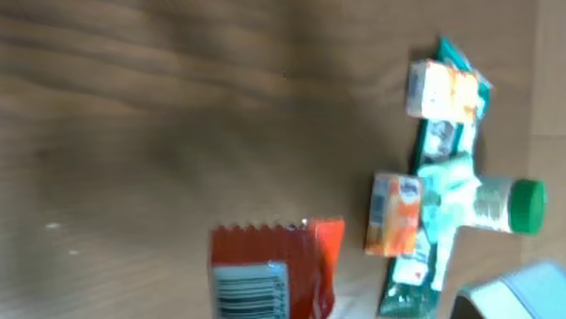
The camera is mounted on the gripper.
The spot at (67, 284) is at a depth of 225mm.
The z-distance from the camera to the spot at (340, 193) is 404mm.
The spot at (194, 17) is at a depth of 276mm.
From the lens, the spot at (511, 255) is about 793mm away.
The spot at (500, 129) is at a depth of 702mm.
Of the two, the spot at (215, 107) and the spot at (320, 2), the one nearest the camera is the spot at (215, 107).
